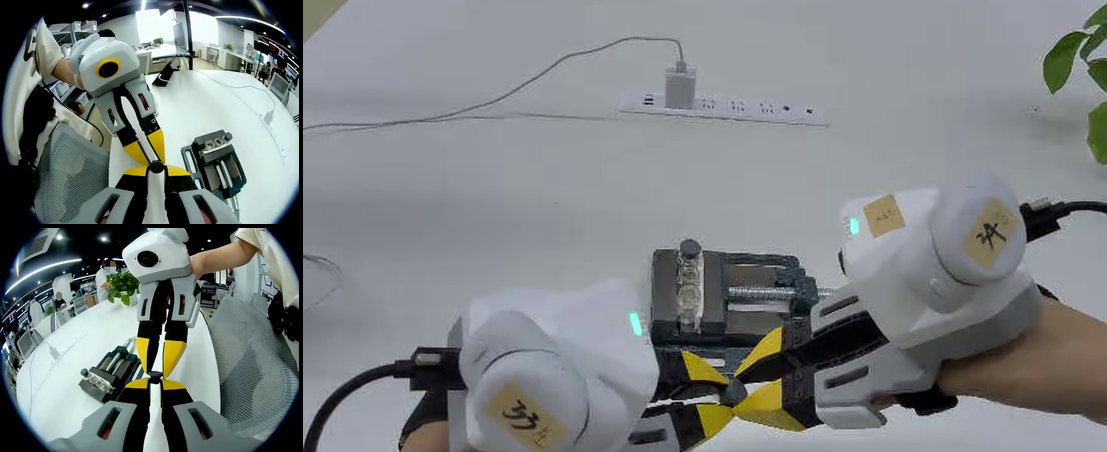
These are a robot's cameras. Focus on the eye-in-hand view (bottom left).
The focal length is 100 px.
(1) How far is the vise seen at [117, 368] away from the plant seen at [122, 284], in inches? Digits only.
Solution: 23.3
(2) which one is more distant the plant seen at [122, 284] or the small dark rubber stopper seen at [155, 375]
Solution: plant
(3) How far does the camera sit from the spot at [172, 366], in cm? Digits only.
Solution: 10.7
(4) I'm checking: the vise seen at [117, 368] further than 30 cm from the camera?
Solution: no
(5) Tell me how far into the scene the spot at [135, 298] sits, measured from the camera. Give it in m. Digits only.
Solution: 0.718
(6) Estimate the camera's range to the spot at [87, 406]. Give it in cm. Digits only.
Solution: 14.3
